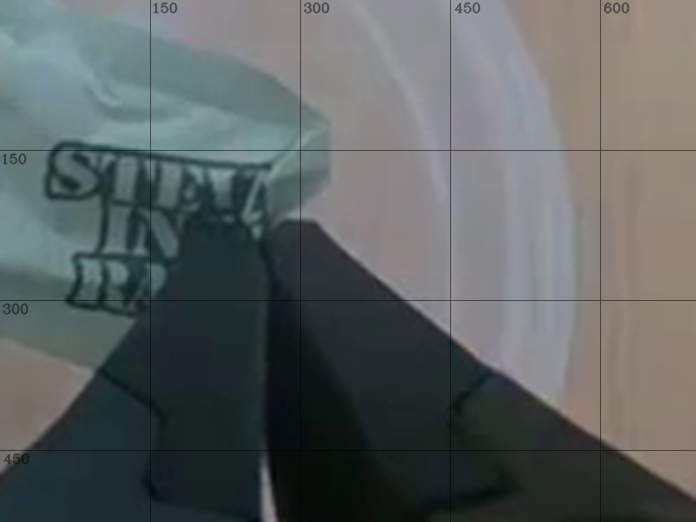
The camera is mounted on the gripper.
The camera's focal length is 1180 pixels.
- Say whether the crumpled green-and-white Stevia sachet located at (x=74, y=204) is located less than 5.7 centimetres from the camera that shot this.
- No.
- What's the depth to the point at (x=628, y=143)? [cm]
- 18.5 centimetres.
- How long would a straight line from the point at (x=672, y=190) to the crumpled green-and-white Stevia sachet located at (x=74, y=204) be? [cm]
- 10.6 centimetres.
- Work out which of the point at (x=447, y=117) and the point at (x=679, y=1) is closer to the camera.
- The point at (x=447, y=117).
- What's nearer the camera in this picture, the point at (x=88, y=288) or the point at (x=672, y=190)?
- The point at (x=88, y=288).
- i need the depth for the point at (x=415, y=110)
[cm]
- 12.9 centimetres.
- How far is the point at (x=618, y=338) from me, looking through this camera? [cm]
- 17.9 centimetres.
